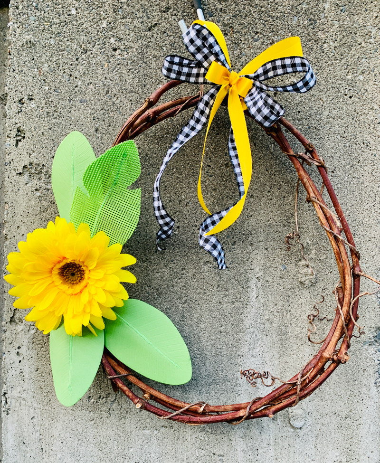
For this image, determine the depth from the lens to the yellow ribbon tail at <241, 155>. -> Approximately 35.9 centimetres.
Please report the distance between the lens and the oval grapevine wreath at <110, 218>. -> Approximately 37.5 centimetres.
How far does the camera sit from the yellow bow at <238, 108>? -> Approximately 36.2 centimetres.
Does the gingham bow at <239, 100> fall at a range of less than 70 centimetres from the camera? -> Yes.
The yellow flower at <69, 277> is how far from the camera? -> Approximately 35.7 centimetres.
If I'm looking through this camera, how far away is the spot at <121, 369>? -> Approximately 37.9 centimetres.
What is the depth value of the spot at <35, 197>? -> Approximately 42.2 centimetres.
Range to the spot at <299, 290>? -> Approximately 41.4 centimetres.
